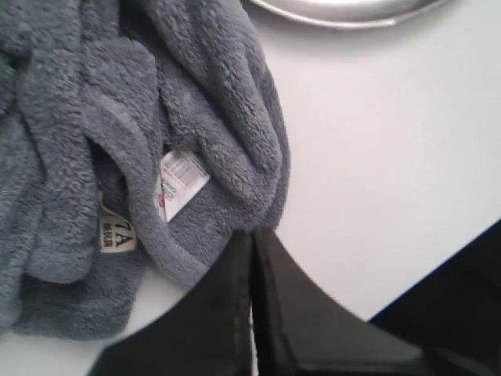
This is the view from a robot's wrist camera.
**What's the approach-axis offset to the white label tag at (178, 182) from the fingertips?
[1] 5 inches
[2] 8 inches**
1

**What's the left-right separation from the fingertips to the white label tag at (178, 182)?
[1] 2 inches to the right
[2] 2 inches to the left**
2

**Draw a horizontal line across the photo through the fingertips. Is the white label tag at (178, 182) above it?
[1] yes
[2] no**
1

